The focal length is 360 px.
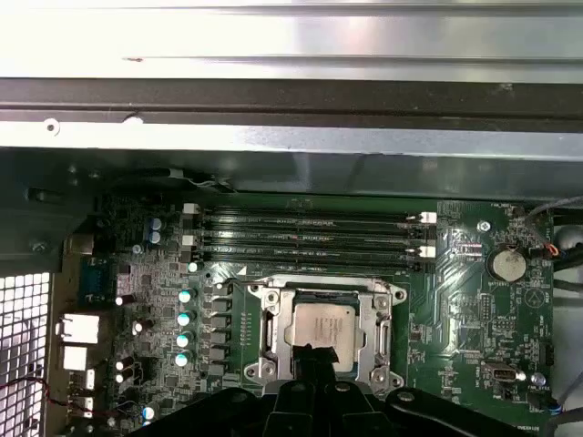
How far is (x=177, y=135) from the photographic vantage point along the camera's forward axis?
0.093m

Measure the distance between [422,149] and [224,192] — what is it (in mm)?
163

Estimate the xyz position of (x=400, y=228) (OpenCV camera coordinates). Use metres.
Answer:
(0.069, 0.003, 0.230)

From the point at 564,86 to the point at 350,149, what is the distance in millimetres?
54

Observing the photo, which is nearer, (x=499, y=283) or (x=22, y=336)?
(x=22, y=336)

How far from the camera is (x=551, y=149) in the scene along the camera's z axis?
3.43 inches

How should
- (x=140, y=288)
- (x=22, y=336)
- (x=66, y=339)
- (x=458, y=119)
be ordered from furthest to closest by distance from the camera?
(x=140, y=288)
(x=66, y=339)
(x=22, y=336)
(x=458, y=119)

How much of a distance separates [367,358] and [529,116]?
0.578 feet

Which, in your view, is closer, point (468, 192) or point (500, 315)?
point (468, 192)

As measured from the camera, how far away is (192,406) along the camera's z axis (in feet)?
0.320

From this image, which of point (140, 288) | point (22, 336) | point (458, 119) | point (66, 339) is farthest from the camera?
point (140, 288)

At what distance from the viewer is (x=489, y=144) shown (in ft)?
0.289

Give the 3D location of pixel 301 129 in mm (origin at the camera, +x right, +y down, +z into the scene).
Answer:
(3, -24, 91)

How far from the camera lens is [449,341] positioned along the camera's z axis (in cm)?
22.8

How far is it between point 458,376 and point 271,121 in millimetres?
215

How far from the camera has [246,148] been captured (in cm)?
9.2

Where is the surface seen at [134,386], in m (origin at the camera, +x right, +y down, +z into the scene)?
(-0.105, 0.109, 0.239)

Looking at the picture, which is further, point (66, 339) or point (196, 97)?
point (66, 339)

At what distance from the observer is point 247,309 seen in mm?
238

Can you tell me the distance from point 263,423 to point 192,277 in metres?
0.153

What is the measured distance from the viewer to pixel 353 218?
0.767 feet

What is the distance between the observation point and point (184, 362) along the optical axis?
0.231 metres
